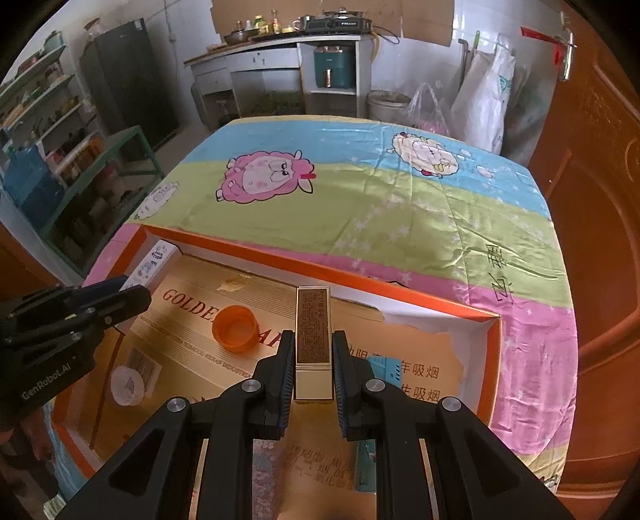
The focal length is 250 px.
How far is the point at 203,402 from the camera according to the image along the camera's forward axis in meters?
0.071

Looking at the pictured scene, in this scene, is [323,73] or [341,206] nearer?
[341,206]

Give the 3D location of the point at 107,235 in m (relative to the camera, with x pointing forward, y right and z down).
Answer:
(1.061, -1.233, -0.232)

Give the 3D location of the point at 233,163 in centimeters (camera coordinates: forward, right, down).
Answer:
(28.6, -10.6, -14.3)

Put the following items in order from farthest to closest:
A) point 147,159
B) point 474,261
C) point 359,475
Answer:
1. point 147,159
2. point 474,261
3. point 359,475

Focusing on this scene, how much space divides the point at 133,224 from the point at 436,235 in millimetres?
341

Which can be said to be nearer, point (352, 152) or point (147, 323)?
point (147, 323)

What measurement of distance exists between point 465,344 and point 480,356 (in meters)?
0.015

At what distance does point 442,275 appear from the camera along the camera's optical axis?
0.572 feet

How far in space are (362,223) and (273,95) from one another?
5.759 ft

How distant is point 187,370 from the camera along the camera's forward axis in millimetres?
145

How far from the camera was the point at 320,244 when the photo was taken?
0.199 m

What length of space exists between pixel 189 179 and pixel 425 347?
32.6 cm

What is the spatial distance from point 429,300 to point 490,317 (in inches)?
1.67

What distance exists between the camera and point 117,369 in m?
0.130

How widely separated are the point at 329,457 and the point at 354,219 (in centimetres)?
18.3

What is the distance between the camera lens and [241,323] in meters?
0.159

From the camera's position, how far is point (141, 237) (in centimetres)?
19.3

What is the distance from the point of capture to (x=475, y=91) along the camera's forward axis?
2.227ft

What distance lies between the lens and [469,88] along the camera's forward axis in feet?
2.426

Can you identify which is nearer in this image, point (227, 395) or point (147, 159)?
point (227, 395)

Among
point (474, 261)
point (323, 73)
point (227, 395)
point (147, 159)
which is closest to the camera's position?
point (227, 395)

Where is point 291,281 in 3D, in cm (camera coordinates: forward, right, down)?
(17.1, -1.7, 0.5)
